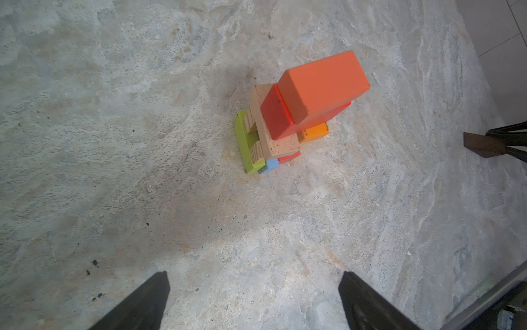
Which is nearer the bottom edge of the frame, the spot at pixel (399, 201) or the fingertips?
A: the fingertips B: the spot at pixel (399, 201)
A
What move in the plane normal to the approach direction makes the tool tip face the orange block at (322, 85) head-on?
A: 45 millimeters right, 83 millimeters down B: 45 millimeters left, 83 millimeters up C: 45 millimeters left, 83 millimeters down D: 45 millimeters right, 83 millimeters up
D
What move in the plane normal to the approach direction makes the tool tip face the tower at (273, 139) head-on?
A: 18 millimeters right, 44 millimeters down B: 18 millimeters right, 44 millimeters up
B
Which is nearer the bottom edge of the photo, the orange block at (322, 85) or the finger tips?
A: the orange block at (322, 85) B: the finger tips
B
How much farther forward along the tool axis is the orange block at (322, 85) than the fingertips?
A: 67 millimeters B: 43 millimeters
A
